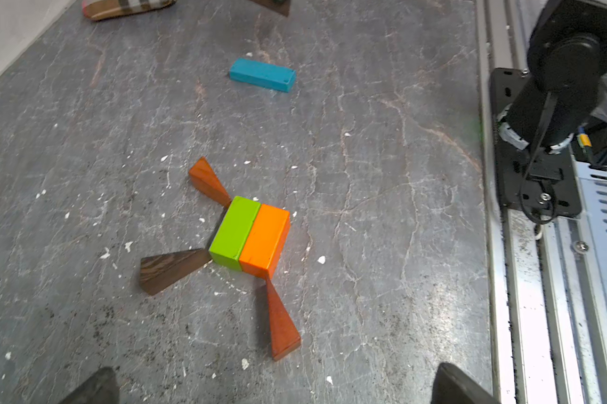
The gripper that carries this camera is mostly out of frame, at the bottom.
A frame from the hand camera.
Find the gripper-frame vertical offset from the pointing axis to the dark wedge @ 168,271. 9.0 centimeters down
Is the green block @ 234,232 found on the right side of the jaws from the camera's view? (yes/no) No
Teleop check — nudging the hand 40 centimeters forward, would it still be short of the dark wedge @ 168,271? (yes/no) No
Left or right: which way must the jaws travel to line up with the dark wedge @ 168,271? Left
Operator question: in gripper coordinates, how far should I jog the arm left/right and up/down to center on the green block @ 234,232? 3.9 centimeters to the left, 6.6 centimeters down
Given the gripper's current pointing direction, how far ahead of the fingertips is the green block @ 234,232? 19.5 centimeters
